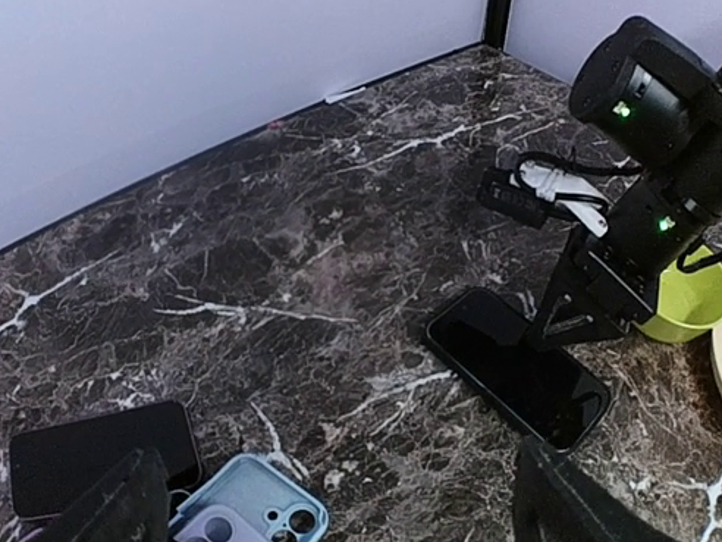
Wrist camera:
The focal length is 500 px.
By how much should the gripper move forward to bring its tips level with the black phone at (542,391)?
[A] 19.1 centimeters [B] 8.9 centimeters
[A] 19.1 centimeters
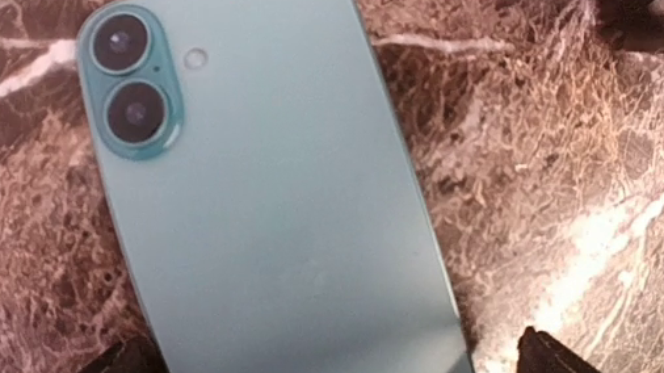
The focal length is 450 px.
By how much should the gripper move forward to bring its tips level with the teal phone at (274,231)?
1.8 centimeters
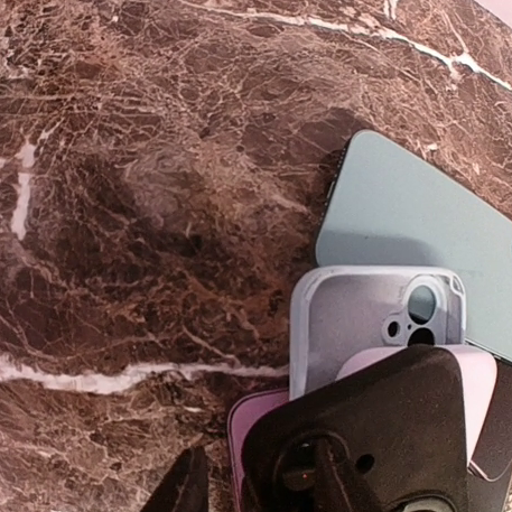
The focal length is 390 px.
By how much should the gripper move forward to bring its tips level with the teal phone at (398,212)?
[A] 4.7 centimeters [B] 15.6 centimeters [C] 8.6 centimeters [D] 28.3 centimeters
[C] 8.6 centimeters
